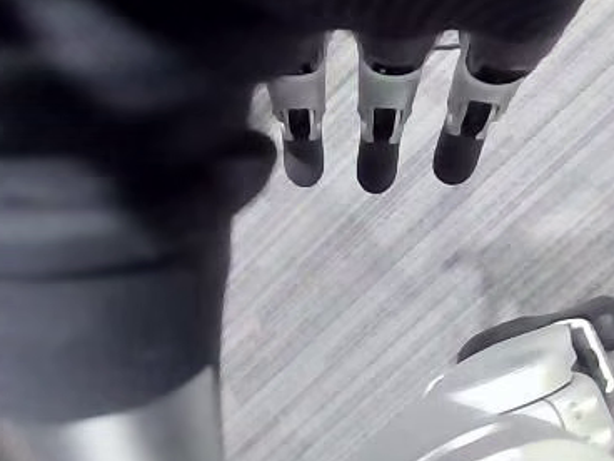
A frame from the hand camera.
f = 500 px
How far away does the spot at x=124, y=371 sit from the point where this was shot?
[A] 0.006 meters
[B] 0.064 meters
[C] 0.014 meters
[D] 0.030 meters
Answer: B
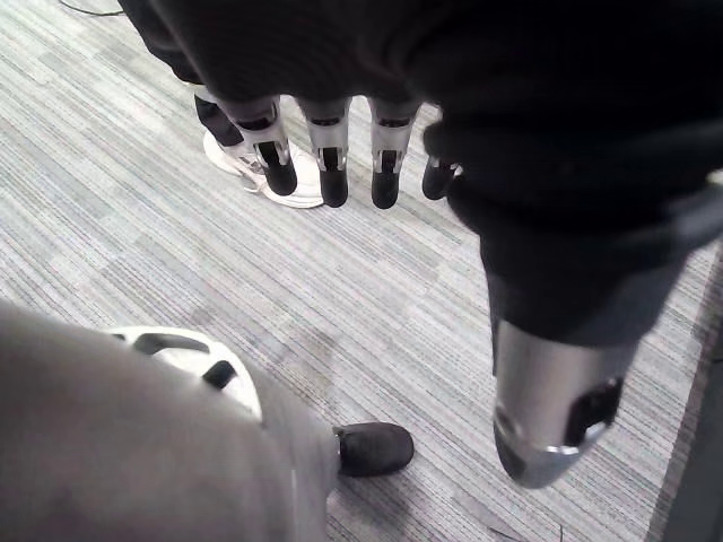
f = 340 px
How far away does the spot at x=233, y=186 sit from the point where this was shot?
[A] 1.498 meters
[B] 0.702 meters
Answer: B
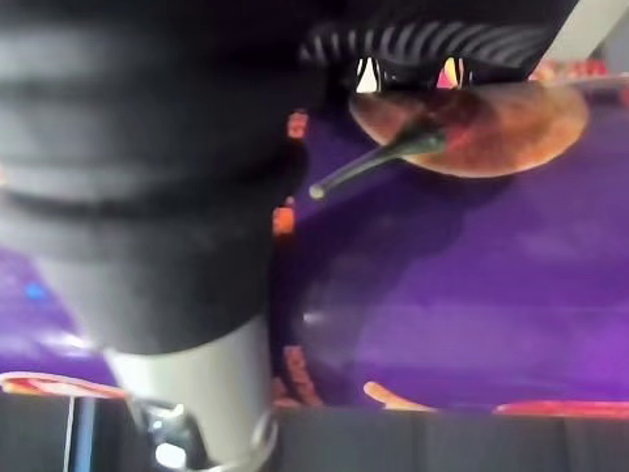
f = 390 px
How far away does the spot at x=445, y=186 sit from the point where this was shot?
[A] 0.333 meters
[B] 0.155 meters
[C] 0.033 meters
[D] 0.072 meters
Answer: D
